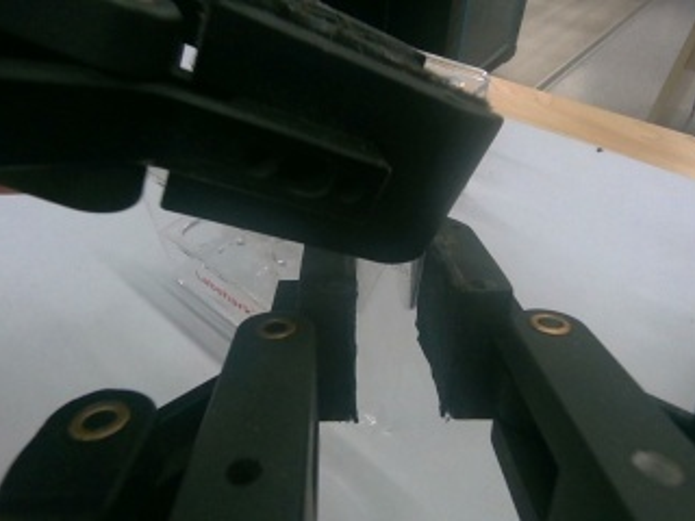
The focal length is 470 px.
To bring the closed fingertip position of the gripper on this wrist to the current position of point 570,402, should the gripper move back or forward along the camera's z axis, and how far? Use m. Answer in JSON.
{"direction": "back", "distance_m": 0.054}

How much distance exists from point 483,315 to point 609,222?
0.740 feet

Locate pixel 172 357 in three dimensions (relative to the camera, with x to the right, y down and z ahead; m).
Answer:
(-0.076, 0.042, 0.206)

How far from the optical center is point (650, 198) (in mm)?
279

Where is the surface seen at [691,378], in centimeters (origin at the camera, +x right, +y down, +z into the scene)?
(14.5, 5.0, 19.6)

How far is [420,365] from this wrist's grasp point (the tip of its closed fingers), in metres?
0.099

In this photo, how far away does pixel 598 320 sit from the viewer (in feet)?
0.713

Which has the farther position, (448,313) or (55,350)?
(55,350)

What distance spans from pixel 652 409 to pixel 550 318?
0.022 m

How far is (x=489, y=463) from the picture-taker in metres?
0.172

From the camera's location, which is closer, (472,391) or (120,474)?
(120,474)

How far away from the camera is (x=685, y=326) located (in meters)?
0.214

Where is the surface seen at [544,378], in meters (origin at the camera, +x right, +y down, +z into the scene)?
(0.027, 0.016, 0.063)

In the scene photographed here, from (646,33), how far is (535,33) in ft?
1.851

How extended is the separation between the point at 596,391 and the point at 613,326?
18.0cm

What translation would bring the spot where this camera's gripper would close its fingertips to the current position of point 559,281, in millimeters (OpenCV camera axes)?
(96, 2, 122)

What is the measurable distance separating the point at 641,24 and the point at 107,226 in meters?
2.912

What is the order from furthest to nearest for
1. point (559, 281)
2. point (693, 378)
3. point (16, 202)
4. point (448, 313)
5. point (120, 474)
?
point (16, 202) → point (559, 281) → point (693, 378) → point (448, 313) → point (120, 474)

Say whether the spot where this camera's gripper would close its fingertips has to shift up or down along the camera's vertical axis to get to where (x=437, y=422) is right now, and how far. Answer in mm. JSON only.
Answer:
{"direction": "down", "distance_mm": 55}

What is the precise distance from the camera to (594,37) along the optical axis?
2.239 metres

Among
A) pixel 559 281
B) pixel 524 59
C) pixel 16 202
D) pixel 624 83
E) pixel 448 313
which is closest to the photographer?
pixel 448 313

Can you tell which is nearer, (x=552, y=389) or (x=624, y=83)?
(x=552, y=389)

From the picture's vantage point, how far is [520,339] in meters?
0.072

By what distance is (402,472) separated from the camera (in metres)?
0.171

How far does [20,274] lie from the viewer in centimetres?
24.0

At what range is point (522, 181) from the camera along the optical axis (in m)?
0.291

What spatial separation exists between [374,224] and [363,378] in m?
0.148
